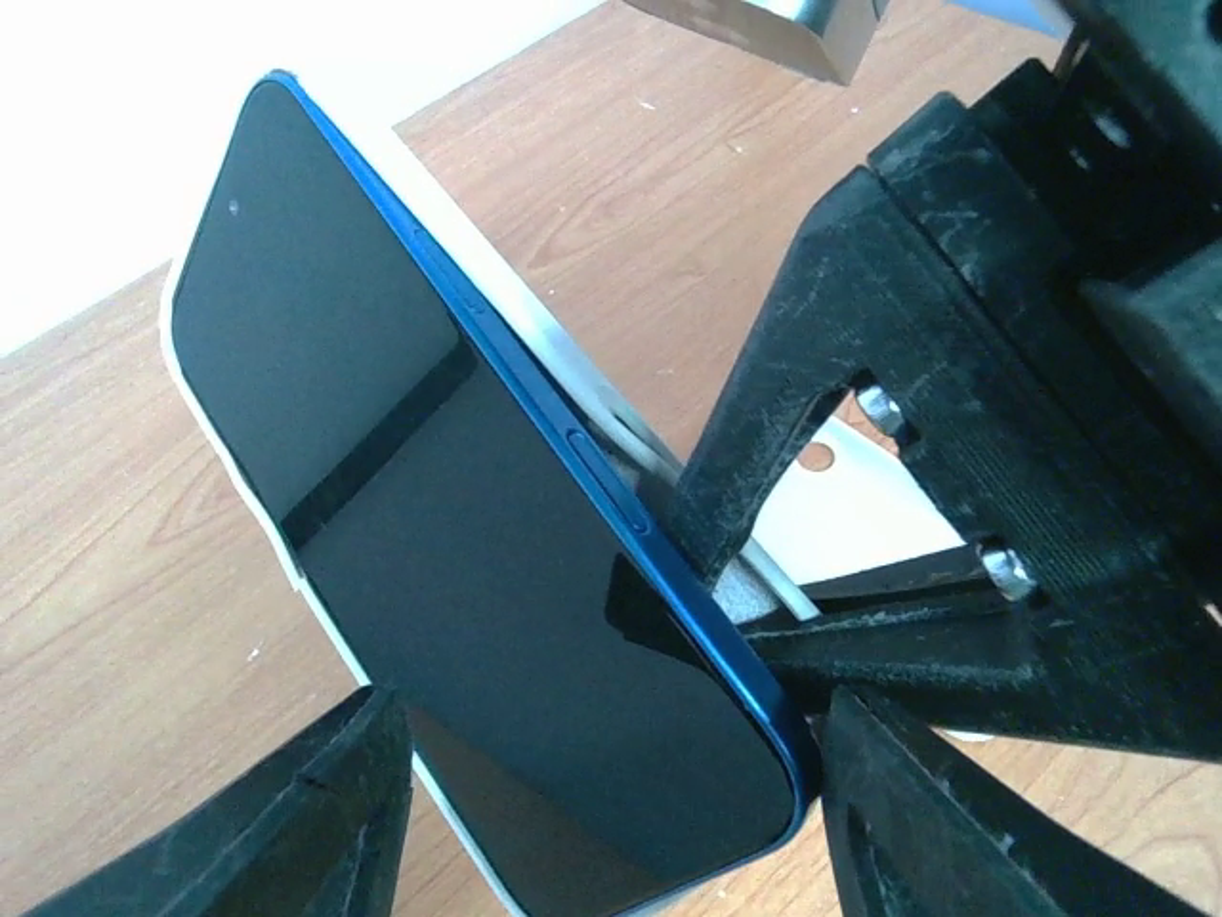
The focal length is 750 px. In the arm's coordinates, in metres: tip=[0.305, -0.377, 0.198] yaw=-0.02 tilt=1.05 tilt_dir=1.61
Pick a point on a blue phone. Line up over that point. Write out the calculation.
Blue phone: pixel (442, 516)
Spot straight below the gripper: (628, 765)
Offset right in the picture ~ -0.029 m
Offset up in the picture ~ 0.037 m
Picture right, in the arm's axes = (cos(yaw), sin(yaw)) = (cos(-0.02), sin(-0.02)) = (1.000, -0.020)
Picture up, in the arm's axes = (-sin(yaw), cos(yaw)) = (0.020, 1.000)
Move = offset right * picture right + offset up * picture up = -0.029 * (1.000, -0.020) + 0.037 * (0.020, 1.000) = (-0.028, 0.038) m
Goal = tip + move = (0.305, -0.377) + (-0.028, 0.038) = (0.277, -0.339) m
Length of the move = sqrt((-0.028)**2 + 0.038**2) = 0.047 m
Lined up before the move (within 0.02 m)? 0.047 >= 0.02, so no
